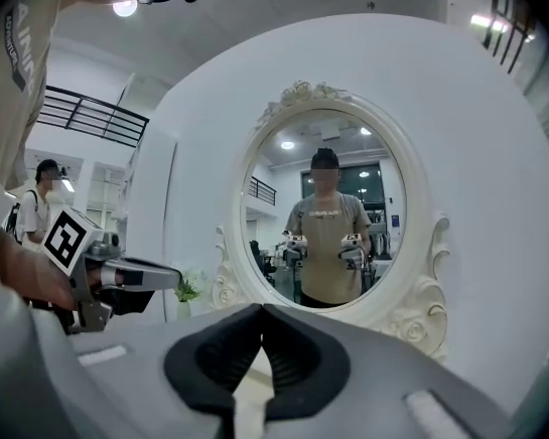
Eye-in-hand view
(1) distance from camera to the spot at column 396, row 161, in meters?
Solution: About 0.304 meters.
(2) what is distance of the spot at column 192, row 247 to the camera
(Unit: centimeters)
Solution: About 67.0 centimeters.
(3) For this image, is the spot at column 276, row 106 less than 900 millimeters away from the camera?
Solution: Yep.
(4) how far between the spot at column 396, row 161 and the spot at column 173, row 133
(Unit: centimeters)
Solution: About 155.4 centimeters.
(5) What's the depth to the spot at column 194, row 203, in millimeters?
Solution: About 705 millimeters.
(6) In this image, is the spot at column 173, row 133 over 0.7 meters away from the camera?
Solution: Yep.
